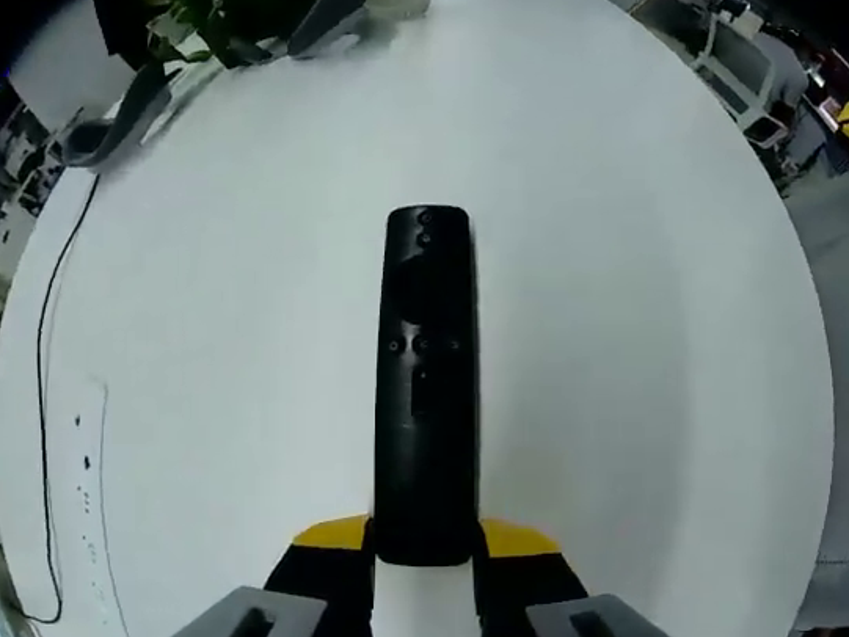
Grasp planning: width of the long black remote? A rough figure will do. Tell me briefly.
That'd be about 36 mm.
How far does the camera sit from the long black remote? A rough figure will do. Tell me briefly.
It's roughly 118 mm from the lens.
